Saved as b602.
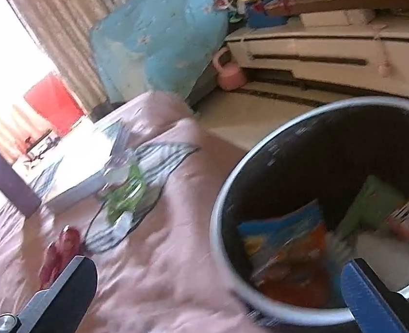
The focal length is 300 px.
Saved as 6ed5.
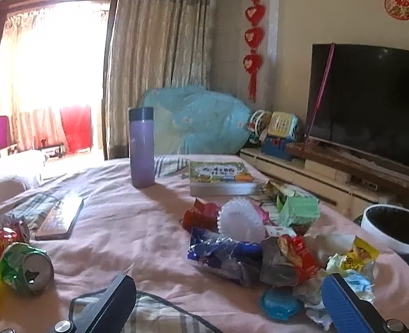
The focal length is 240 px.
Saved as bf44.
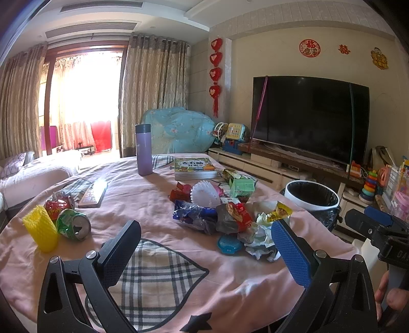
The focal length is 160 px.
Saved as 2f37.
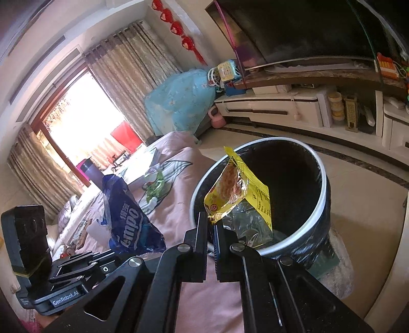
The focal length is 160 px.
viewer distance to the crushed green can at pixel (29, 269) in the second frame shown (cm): 21.8
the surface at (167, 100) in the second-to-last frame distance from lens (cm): 242.8
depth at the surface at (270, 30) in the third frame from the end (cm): 183.5
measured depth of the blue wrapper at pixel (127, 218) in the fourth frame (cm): 14.2
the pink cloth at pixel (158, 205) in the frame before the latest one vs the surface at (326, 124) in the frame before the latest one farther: surface at (326, 124) in the frame before the latest one
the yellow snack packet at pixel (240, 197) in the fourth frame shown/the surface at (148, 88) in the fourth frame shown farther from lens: surface at (148, 88) in the fourth frame shown
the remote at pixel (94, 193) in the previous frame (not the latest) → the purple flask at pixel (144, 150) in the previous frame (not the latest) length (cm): 25.8
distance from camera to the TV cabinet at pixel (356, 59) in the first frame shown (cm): 93.3
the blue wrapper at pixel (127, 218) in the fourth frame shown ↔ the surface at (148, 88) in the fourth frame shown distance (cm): 255.4
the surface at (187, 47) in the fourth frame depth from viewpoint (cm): 137.6
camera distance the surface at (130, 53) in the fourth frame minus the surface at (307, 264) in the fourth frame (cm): 154.2
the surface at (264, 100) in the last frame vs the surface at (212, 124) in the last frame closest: surface at (264, 100) in the last frame
